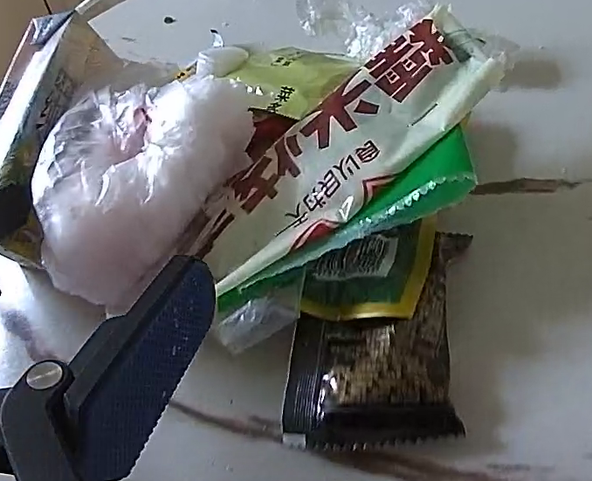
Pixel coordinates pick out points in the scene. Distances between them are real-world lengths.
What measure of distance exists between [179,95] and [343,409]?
0.438 ft

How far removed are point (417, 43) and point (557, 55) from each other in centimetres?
11.9

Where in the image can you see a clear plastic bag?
(135, 170)

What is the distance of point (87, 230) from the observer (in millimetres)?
195

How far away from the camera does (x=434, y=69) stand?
0.578ft

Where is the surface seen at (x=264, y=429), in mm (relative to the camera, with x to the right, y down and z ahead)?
(-14, 65, 179)

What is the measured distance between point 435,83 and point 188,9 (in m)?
0.308

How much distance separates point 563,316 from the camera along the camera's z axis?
166 mm

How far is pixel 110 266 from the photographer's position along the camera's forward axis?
19.8cm

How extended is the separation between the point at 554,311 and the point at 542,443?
0.157ft

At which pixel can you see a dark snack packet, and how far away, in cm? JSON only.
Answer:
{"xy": [379, 364], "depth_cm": 16.9}

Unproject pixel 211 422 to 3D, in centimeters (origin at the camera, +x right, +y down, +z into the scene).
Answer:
(-3.3, 6.6, 18.7)

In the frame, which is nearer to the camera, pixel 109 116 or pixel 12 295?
pixel 109 116

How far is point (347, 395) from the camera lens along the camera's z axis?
0.167 meters

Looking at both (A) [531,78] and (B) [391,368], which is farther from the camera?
(A) [531,78]

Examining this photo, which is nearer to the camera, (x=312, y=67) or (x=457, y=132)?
(x=457, y=132)

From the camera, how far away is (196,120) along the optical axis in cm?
20.4

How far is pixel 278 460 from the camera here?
171 millimetres

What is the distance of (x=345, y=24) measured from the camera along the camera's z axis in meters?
0.316
